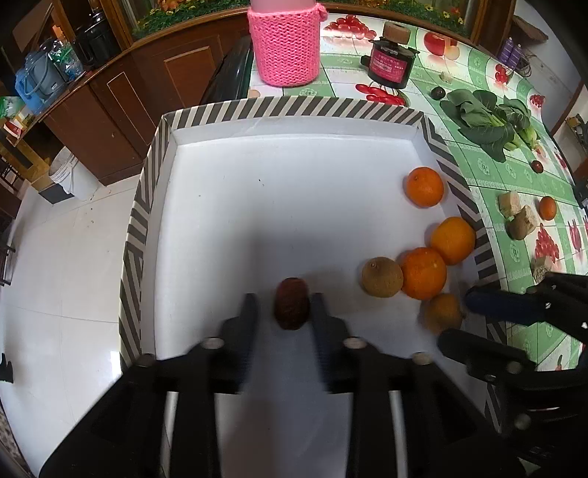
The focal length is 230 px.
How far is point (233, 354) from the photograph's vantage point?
74 mm

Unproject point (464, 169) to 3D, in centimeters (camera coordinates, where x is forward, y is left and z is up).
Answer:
(18.0, -17.7, 7.1)

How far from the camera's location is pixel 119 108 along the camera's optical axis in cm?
73.1

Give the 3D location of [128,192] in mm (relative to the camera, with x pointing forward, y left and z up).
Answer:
(1084, 987, 281)

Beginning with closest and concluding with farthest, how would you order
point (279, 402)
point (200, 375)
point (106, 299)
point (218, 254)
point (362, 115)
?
point (200, 375)
point (279, 402)
point (218, 254)
point (362, 115)
point (106, 299)

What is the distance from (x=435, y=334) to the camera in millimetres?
122

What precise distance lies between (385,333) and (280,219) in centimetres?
9.8

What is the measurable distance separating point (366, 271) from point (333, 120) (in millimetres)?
122

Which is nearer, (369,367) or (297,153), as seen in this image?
(369,367)

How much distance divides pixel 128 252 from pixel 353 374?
118 millimetres

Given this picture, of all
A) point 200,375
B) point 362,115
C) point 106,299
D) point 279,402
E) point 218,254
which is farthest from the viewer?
point 106,299

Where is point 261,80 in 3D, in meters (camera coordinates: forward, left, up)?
(0.234, 0.039, 0.198)

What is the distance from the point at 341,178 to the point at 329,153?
0.026 m

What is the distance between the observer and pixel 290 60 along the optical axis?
0.188m

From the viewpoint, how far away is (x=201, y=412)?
0.045 m

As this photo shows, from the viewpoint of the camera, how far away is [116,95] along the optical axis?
67.0cm

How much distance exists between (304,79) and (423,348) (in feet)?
0.921

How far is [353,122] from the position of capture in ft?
0.553

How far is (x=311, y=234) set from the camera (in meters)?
0.144

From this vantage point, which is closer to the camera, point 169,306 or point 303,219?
point 169,306

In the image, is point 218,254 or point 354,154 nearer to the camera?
point 218,254

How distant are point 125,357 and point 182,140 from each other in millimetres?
164

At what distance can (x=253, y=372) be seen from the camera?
0.111 meters
